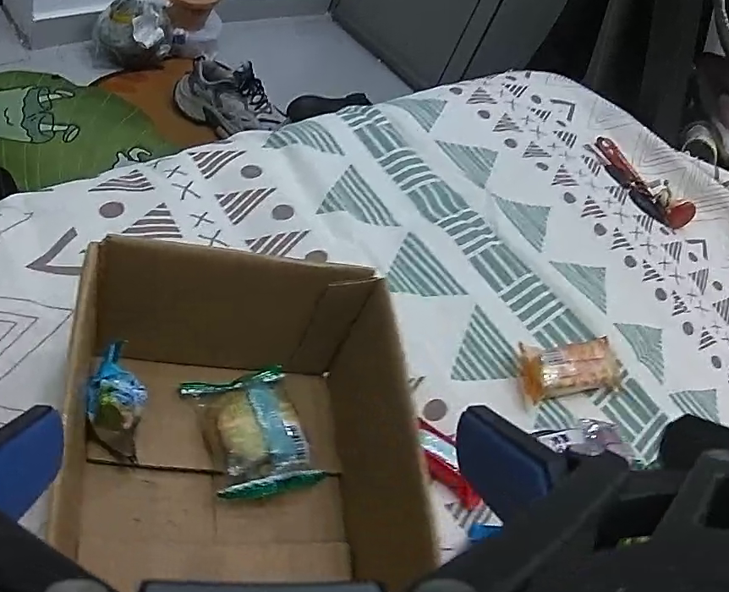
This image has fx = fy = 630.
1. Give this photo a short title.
Packing Snacks on a Patterned Cloth
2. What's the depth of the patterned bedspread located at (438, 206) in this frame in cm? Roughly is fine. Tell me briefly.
Looks like 55 cm.
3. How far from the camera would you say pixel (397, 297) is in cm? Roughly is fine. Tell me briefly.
It's about 46 cm away.
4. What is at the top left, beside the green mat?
A grey lace-up shoe
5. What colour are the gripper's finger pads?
The gripper's finger pads are dark blue.
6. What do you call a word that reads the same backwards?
A palindrome
